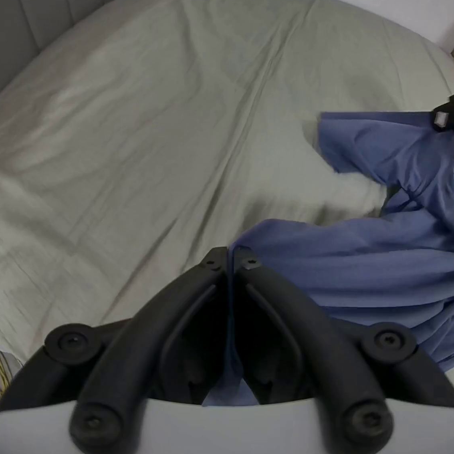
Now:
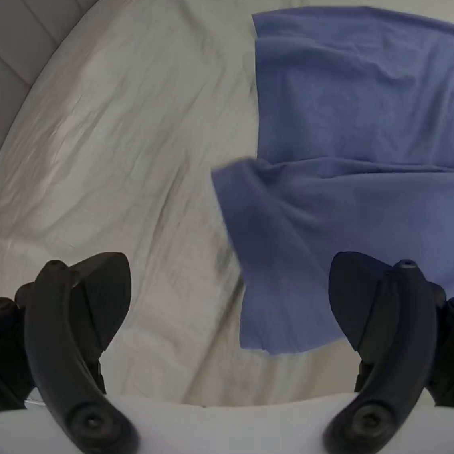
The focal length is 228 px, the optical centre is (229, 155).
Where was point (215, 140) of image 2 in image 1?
[176, 137]
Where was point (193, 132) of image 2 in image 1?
[162, 128]
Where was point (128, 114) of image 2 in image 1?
[119, 102]
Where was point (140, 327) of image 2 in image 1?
[80, 256]
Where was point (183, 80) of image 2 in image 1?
[167, 89]
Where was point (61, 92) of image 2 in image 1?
[67, 66]
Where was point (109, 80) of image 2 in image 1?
[111, 71]
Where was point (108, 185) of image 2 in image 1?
[88, 147]
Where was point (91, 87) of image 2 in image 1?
[94, 71]
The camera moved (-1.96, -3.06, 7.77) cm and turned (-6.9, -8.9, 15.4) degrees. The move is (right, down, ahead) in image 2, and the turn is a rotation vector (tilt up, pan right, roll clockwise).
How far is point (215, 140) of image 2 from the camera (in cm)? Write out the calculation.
In image 1: (176, 137)
Lens distortion: small
With the camera's turn undone = (176, 137) rotated by (6.9, 8.9, -15.4) degrees = (205, 120)
Shift in y = 120 - 140 = -20 px
Pixels from centre = 120 - 155 = -35 px
Depth = (focal length × move down - pixels from centre × move ahead) / shift = (228 × (-3.06) - (-35) × 7.77) / (-20) = (-697.68 - (-271.95)) / (-20) = -425.73 / (-20) = 21.3 cm
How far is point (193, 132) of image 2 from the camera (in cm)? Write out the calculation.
In image 1: (162, 128)
Lens distortion: small
With the camera's turn undone = (162, 128) rotated by (6.9, 8.9, -15.4) degrees = (190, 115)
Shift in y = 115 - 132 = -17 px
Pixels from centre = 115 - 155 = -40 px
Depth = (focal length × move down - pixels from centre × move ahead) / shift = (228 × (-3.06) - (-40) × 7.77) / (-17) = (-697.68 - (-310.8)) / (-17) = -386.88 / (-17) = 22.8 cm
